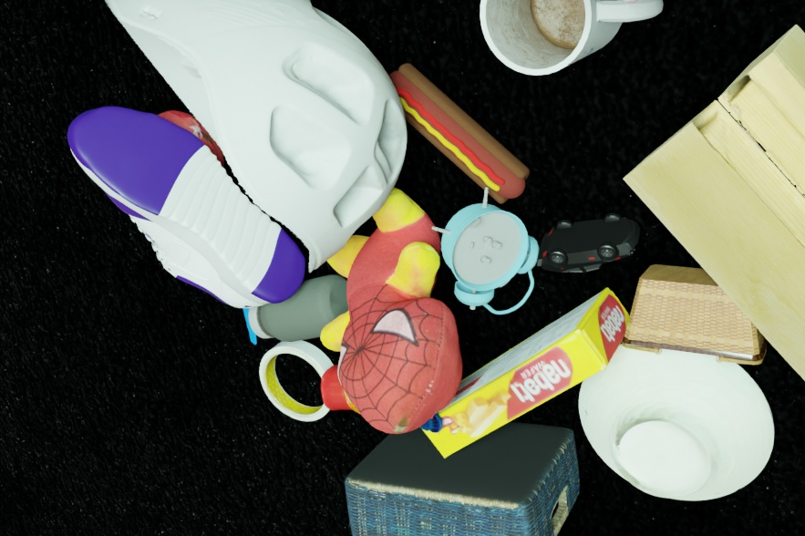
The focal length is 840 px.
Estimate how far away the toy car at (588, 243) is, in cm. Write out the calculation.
Edges: (539, 250), (639, 237)
Physical size ≈ 8.7 cm
Size in the image = √((639 − 539)² + (250 − 237)²) = 101 px
Depth = focal length × physical size ÷ size in the image = 840 × 8.7 ÷ 101 = 72.4 cm
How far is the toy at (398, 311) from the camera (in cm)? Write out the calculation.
Edges: (394, 189), (400, 434)
Physical size ≈ 21.5 cm
Size in the image = √((400 − 394)² + (434 − 189)²) = 245 px
Depth = focal length × physical size ÷ size in the image = 840 × 21.5 ÷ 245 = 73.7 cm
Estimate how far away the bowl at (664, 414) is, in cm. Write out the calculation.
Edges: (580, 421), (773, 421)
Physical size ≈ 17.1 cm
Size in the image = 773 − 580 = 193 px
Depth = focal length × physical size ÷ size in the image = 840 × 17.1 ÷ 193 = 74.4 cm
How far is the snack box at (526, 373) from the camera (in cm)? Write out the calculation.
Edges: (429, 439), (628, 314)
Physical size ≈ 21.4 cm
Size in the image = √((628 − 429)² + (439 − 314)²) = 235 px
Depth = focal length × physical size ÷ size in the image = 840 × 21.4 ÷ 235 = 76.5 cm
